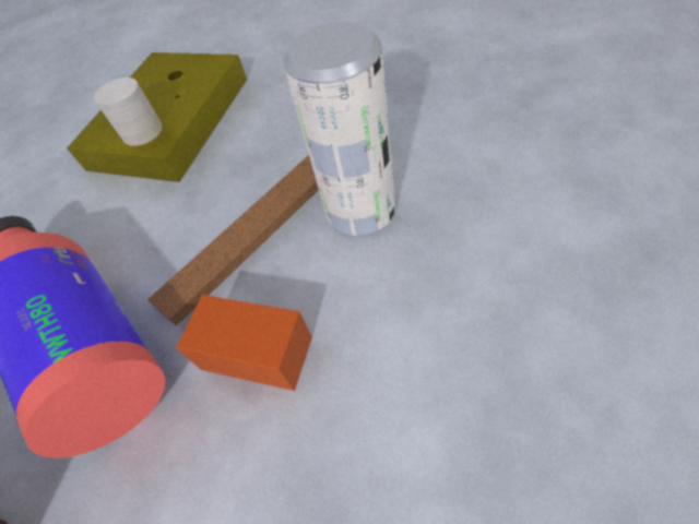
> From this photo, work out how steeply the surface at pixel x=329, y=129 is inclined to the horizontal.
Approximately 90°.
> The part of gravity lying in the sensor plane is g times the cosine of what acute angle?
Approximately 54°.
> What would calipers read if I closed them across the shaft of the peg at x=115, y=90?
Approximately 1.4 inches.
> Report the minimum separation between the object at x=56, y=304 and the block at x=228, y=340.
Approximately 0.5 inches.
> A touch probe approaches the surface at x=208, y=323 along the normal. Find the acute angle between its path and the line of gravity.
Approximately 0°.
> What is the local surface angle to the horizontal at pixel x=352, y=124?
Approximately 90°.
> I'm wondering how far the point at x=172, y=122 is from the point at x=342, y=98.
Approximately 9.1 inches.
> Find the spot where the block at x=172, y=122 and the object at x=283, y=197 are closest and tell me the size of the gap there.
Approximately 3.5 inches.
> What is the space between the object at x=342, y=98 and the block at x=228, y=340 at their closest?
Approximately 3.2 inches.
